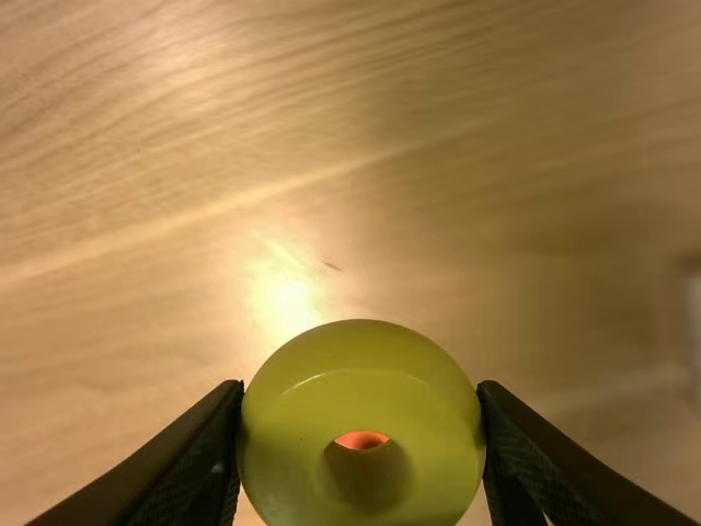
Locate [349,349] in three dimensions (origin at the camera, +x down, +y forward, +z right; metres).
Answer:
(0.017, 0.081, -0.001)

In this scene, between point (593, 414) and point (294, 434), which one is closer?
point (294, 434)

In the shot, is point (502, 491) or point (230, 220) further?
point (230, 220)

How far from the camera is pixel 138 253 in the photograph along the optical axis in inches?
9.32

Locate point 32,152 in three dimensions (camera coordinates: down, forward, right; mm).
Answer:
(-57, 225, -171)

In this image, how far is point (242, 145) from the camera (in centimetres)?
22.2

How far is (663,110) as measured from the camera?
21.2 cm

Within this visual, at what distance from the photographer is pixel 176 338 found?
248 mm

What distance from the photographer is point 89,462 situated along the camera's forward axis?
0.886 feet

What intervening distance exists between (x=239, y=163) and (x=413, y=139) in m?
0.091

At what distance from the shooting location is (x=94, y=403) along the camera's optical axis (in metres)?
0.260

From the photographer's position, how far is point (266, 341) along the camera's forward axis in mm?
248

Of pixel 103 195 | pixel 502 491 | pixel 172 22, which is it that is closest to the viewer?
pixel 502 491

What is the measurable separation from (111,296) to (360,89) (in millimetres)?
180

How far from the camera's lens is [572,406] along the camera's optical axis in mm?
252

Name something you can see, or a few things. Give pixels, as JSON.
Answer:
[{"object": "yellow ring", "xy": [362, 367]}]

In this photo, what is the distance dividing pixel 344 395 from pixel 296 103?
0.175m

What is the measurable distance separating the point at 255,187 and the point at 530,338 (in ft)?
0.571
